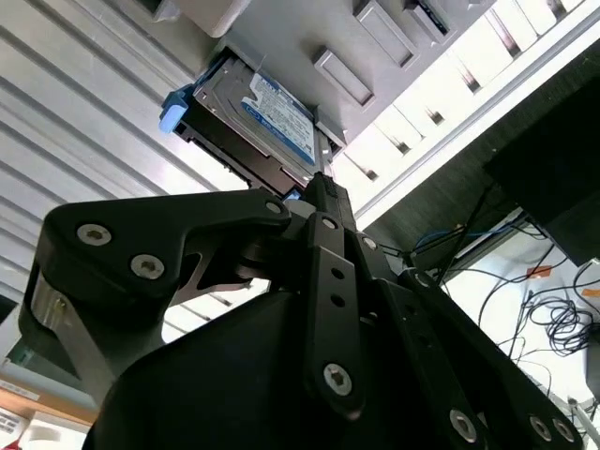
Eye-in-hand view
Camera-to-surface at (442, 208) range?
Approx. 135.6 centimeters.
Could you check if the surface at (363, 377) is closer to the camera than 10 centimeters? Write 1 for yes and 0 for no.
1
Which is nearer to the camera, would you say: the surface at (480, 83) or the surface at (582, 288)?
The surface at (480, 83).
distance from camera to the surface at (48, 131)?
Approx. 34.1 centimeters.
